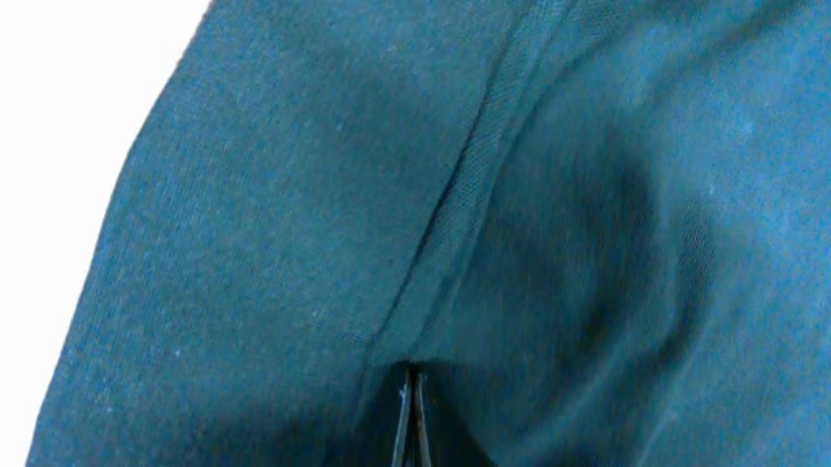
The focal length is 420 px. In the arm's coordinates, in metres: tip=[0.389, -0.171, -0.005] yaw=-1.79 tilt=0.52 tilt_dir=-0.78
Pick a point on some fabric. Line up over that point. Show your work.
Fabric: at (488, 190)
Going straight down, the gripper lands at: (403, 373)
Error right in the picture: about 0.025 m
Error up in the picture: about 0.045 m
Picture right, in the arm's axes = (cos(yaw), sin(yaw)) = (cos(-1.79), sin(-1.79)) = (-0.217, -0.976)
Picture up, in the arm's axes = (-sin(yaw), cos(yaw)) = (0.976, -0.217)
Move = error right * picture right + error up * picture up = 0.025 * (-0.217, -0.976) + 0.045 * (0.976, -0.217) = (0.038, -0.034) m
Target = tip + move = (0.389, -0.171) + (0.038, -0.034) = (0.427, -0.205) m
Length of the move = sqrt(0.038^2 + (-0.034)^2) = 0.051 m
Lined up before the move (within 0.02 m)? 0.051 >= 0.02, so no
